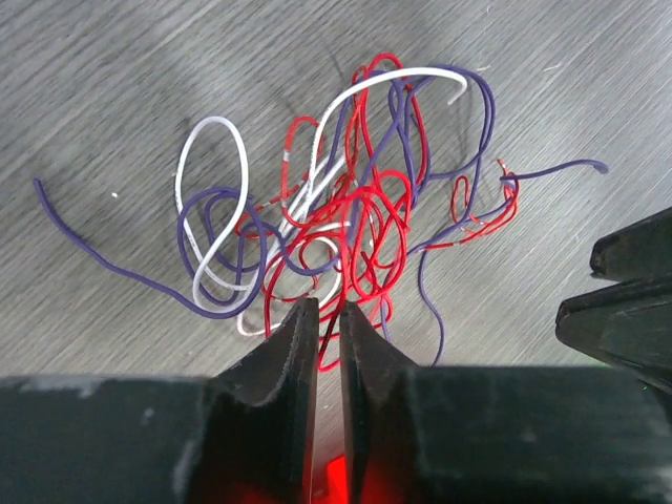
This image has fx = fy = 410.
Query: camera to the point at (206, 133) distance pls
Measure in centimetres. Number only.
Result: 14.5
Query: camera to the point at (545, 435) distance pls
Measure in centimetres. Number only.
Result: 3.1
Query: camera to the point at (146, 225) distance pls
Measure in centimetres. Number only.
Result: 14.6
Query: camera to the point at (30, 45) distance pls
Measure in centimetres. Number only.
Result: 11.5
